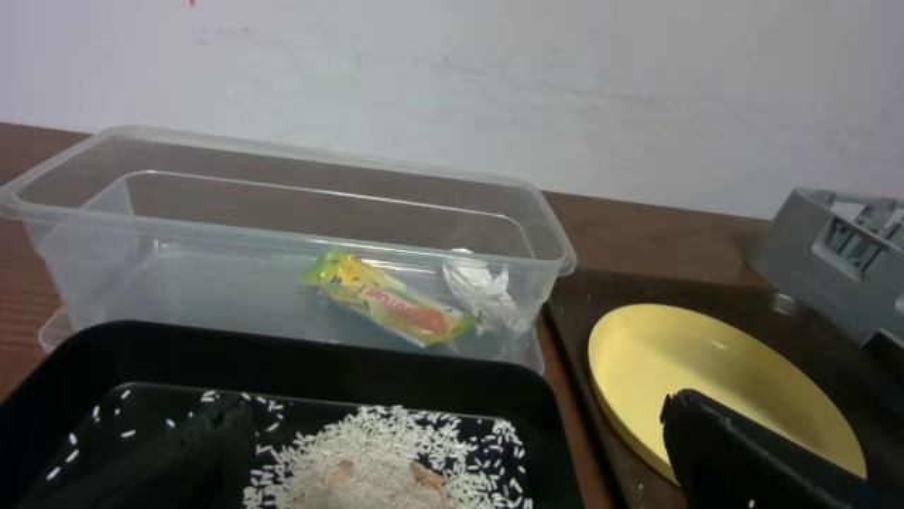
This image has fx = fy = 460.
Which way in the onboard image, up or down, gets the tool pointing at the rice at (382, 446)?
Down.
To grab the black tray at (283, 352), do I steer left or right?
Left.
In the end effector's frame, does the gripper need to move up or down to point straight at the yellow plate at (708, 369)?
Down.
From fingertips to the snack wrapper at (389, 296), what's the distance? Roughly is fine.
184 mm.
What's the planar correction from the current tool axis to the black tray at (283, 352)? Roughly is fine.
99 mm left and 95 mm down.
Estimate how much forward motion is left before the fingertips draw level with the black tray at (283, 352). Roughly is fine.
142 mm.
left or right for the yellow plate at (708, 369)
Right.
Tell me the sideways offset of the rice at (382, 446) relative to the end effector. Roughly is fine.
42 mm left.
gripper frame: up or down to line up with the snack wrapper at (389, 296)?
Down.
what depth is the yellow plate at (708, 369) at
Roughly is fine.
370 mm.
